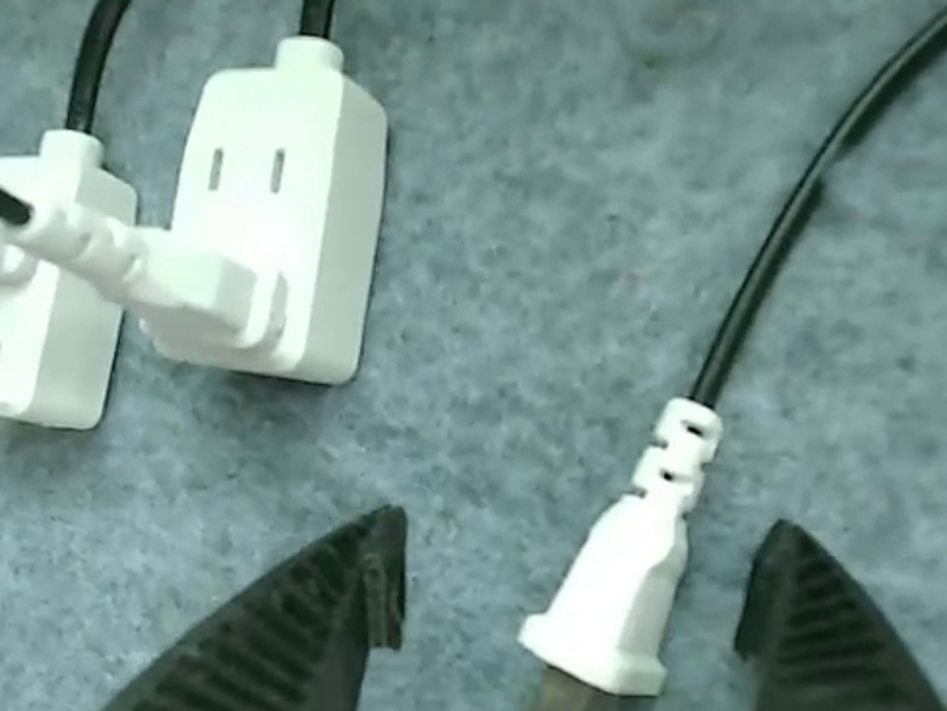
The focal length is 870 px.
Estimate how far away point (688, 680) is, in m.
0.121
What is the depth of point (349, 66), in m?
0.152
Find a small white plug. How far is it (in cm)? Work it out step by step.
Location: (601, 630)
Edges: (581, 678), (714, 413)
Size in pixels = sqrt((714 - 581)^2 + (678 - 413)^2) = 297 px
Physical size ≈ 3.8 cm
Depth = focal length * physical size / size in pixels = 870 * 3.8 / 297 = 11.1 cm
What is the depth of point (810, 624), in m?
0.100
